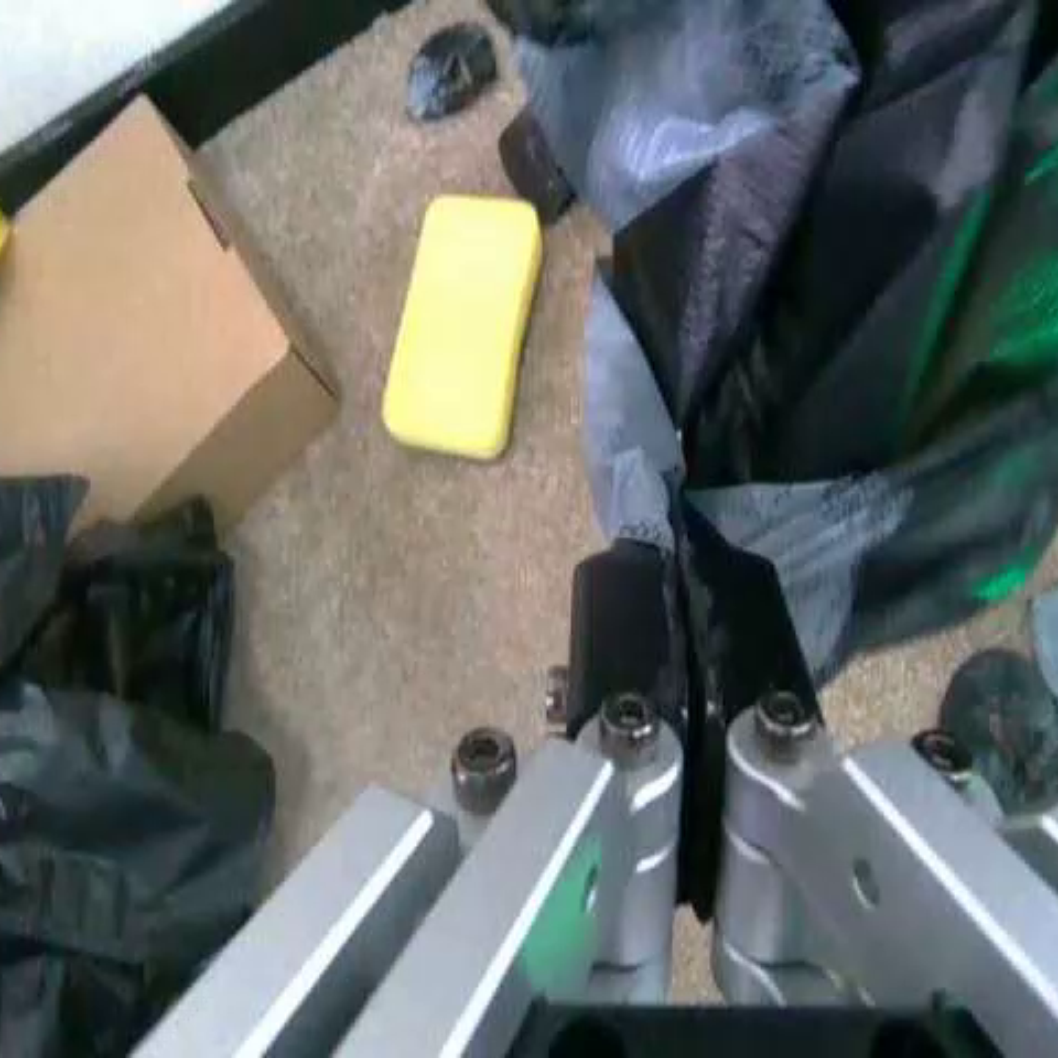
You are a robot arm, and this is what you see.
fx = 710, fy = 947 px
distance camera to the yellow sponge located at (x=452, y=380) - 0.379m
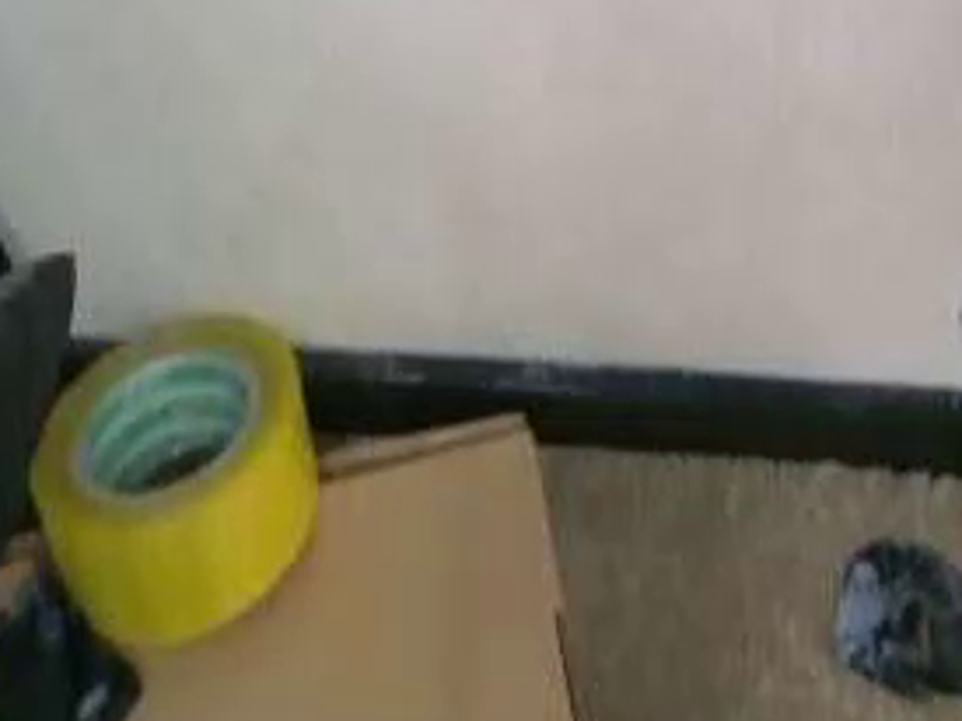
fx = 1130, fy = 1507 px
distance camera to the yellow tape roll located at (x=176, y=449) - 0.504m
